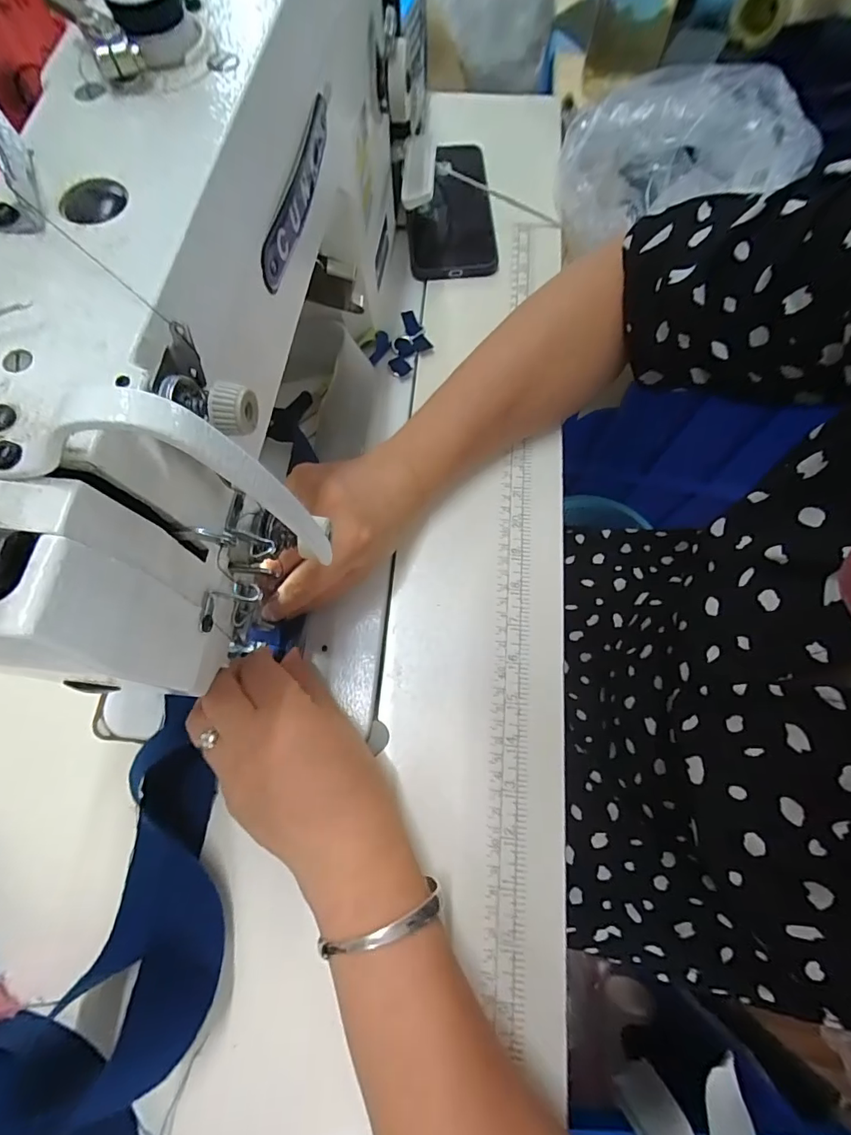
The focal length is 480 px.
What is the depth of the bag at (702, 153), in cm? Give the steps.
Edges: (557, 207), (811, 122)
Physical size ≈ 24.3 cm
Size in pixels = √((811 − 557)² + (207 − 122)²) = 268 px
Depth = focal length × physical size / size in pixels = 480 × 24.3 / 268 = 43.5 cm
